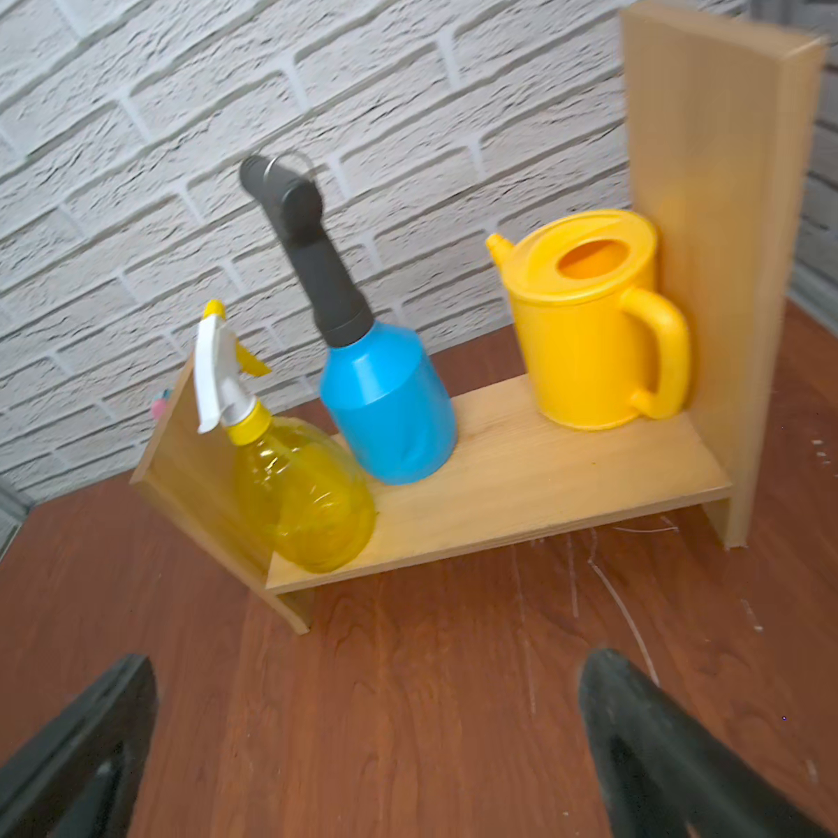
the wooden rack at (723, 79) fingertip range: 24.1 centimeters
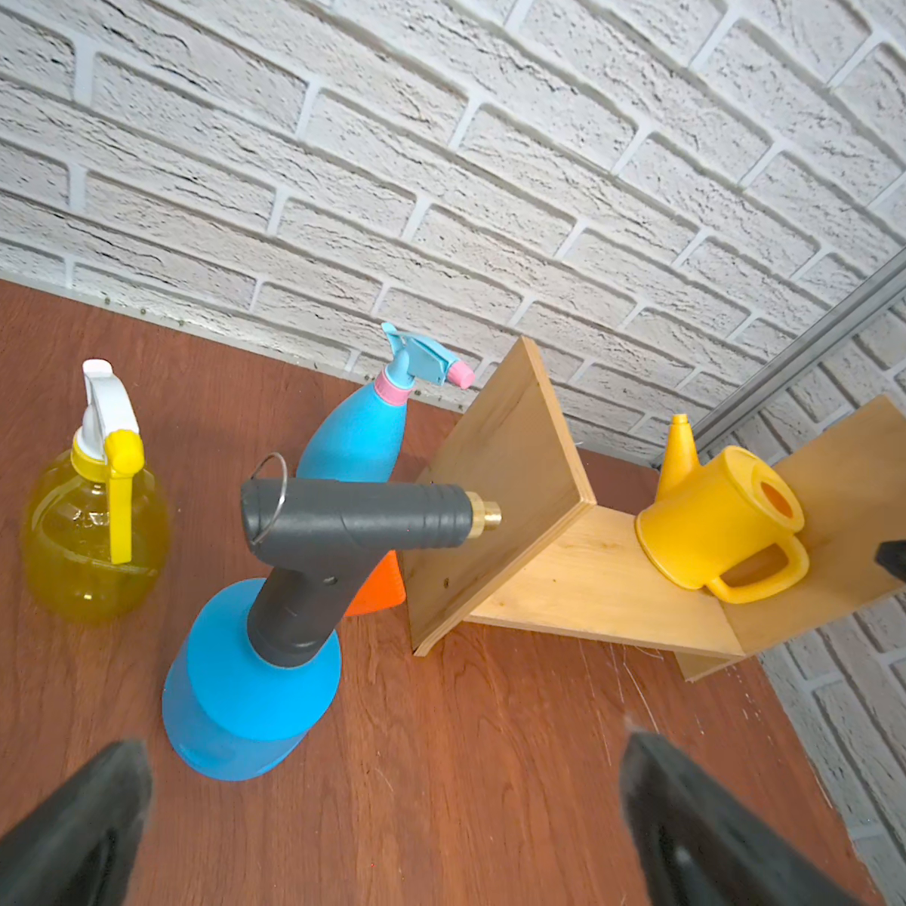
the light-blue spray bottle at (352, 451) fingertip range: 35.0 centimeters
